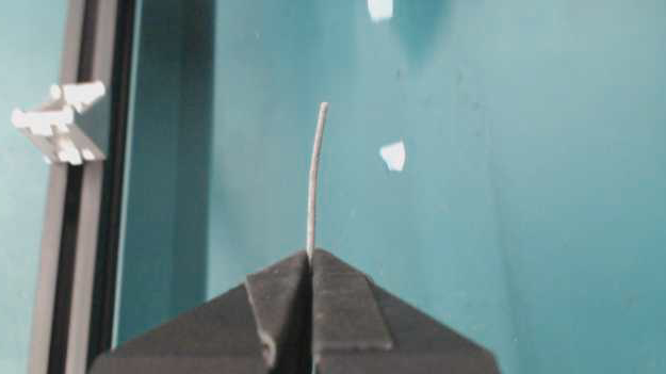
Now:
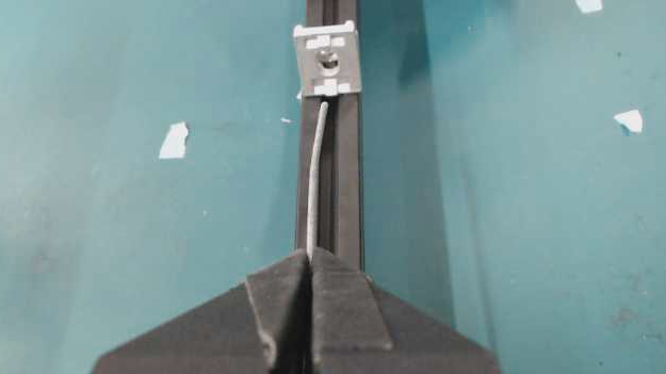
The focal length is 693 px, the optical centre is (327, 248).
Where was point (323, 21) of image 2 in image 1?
[81, 63]
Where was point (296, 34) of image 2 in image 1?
[16, 124]
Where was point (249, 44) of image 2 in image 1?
[37, 49]
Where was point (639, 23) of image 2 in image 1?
[424, 38]
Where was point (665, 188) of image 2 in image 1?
[411, 234]
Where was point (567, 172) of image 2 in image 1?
[325, 214]
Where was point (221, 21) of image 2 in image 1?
[9, 18]
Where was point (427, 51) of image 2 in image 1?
[213, 65]
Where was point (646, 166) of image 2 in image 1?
[398, 210]
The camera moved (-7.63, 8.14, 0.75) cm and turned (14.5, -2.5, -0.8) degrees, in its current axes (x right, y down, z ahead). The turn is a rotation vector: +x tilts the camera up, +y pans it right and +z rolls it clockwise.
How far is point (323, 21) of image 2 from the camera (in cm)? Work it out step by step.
Same point in image 1: (81, 63)
Lens distortion: small
Without the rotation = (81, 63) rotated by (-14.5, 2.5, 0.8) degrees = (124, 241)
Parallax in y = 241 − 21 = 220 px
Pixels from centre = 241 − 248 = -7 px
Depth = (focal length × move down − pixels from centre × move ahead) ÷ parallax = (693 × 8.14 − (-7) × 0.75) ÷ 220 = (5641.02 − (-5.25)) ÷ 220 = 5646.27 ÷ 220 = 25.7 cm
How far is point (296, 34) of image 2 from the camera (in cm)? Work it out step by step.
Same point in image 1: (16, 124)
Lens distortion: small
Without the rotation = (16, 124) rotated by (-14.5, 2.5, 0.8) degrees = (56, 297)
Parallax in y = 297 − 34 = 263 px
Pixels from centre = 297 − 248 = 49 px
Depth = (focal length × move down − pixels from centre × move ahead) ÷ parallax = (693 × 8.14 − 49 × 0.75) ÷ 263 = (5641.02 − 36.75) ÷ 263 = 5604.27 ÷ 263 = 21.3 cm
